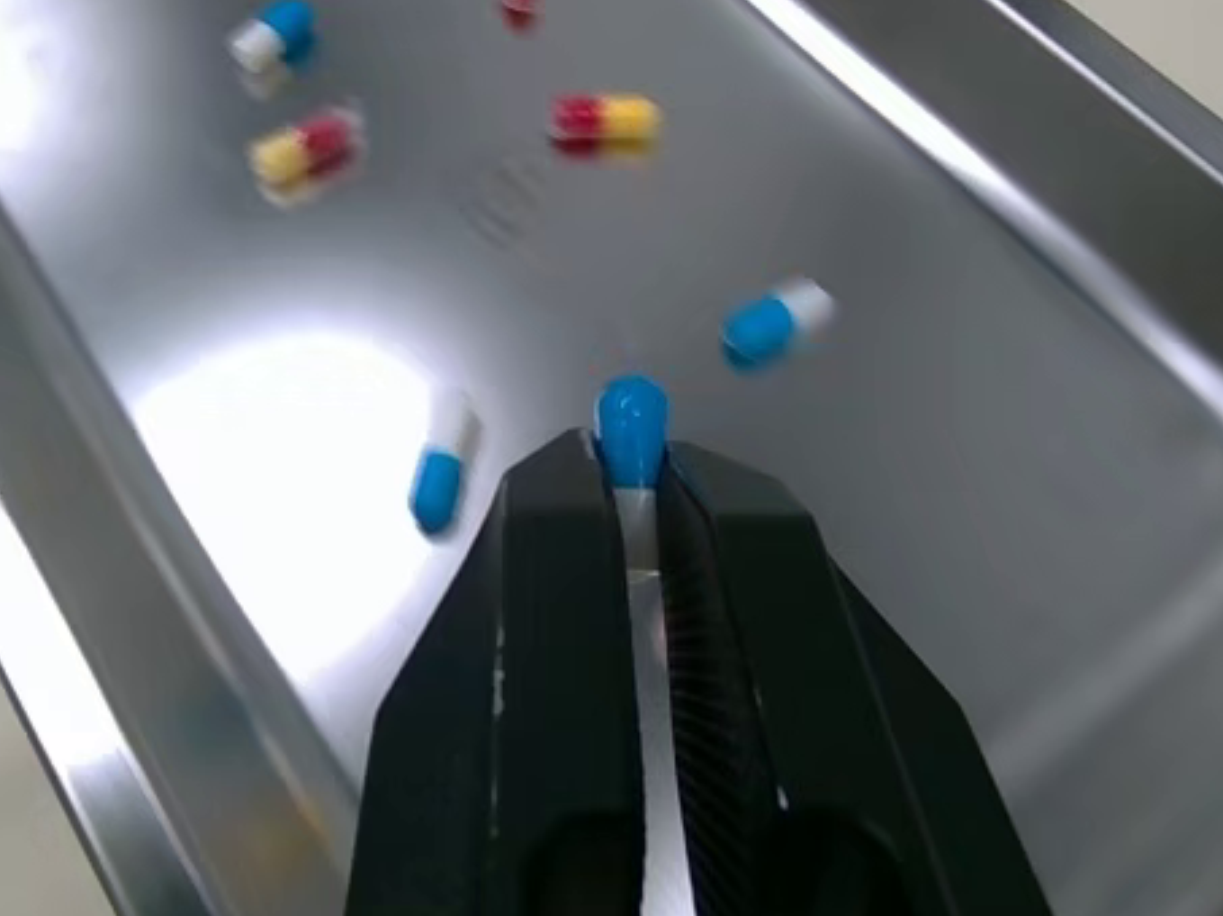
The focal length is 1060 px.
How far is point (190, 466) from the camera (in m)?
0.184
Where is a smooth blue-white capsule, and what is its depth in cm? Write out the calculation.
Position in the image: (271, 41)
Endpoints: (230, 50), (312, 23)
Apparent size = sqrt((312 - 230)**2 + (50 - 23)**2) = 86 px
True size ~ 1.8 cm
Distance from the camera = focal length * true size / apparent size = 1060 * 1.8 / 86 = 22.2 cm
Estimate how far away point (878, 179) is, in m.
0.215
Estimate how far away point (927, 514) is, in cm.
18.1
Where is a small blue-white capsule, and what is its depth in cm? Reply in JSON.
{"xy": [795, 312], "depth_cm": 20.0}
